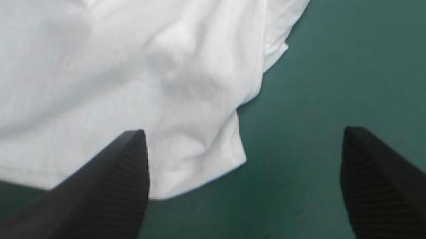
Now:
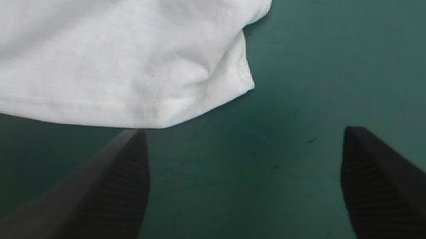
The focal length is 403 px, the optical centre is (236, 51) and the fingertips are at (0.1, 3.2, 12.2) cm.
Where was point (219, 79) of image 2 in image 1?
[215, 153]
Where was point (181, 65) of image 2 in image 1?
[181, 140]
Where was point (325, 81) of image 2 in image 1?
[311, 155]
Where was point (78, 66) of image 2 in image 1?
[87, 140]
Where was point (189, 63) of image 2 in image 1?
[187, 138]
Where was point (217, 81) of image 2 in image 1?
[212, 155]
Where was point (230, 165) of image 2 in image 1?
[224, 235]
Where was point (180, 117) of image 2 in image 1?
[179, 188]
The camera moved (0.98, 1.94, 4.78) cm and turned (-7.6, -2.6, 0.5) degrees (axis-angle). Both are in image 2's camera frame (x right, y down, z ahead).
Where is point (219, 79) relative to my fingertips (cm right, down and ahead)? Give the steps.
Match in image 1: (215, 153)
Lens distortion: small
With the camera's turn undone = (215, 153) rotated by (7.6, 2.6, -0.5) degrees = (234, 98)
Disparity in y = 98 - 79 = 19 px
Pixels from centre = 98 - 51 = 47 px
Depth = (focal length * move down - pixels from centre * move ahead) / disparity = (403 * 1.94 - 47 * 4.78) / 19 = (781.82 - 224.66) / 19 = 557.16 / 19 = 29.3 cm
Right of the camera = (x - centre x) * depth / focal length = (219 - 236) * 29.3 / 403 = -1.2 cm
Down from the camera = (y - centre y) * depth / focal length = (79 - 51) * 29.3 / 403 = 2.0 cm
Offset = (right, down, depth) - fingertips = (-1.2, 2.0, 29.3) - (0.1, 3.2, 12.2) = (-1.3, -1.2, 17.1) cm
Would closing now pinch that exact spot? no
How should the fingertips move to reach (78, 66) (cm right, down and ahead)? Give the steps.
Match in image 1: (87, 140)
Lens distortion: small
With the camera's turn undone = (87, 140) rotated by (7.6, 2.6, -0.5) degrees = (111, 85)
Disparity in x = 111 - 78 = 33 px
Pixels from centre = 111 - 236 = -125 px
Depth = (focal length * move right - pixels from centre * move ahead) / disparity = (403 * 0.98 - (-125) * 4.78) / 33 = (394.94 - (-597.5)) / 33 = 992.44 / 33 = 30.1 cm
Right of the camera = (x - centre x) * depth / focal length = (78 - 236) * 30.1 / 403 = -11.8 cm
Down from the camera = (y - centre y) * depth / focal length = (66 - 51) * 30.1 / 403 = 1.1 cm
Offset = (right, down, depth) - fingertips = (-11.8, 1.1, 30.1) - (0.1, 3.2, 12.2) = (-11.9, -2.1, 17.9) cm
Would closing now pinch that exact spot? no
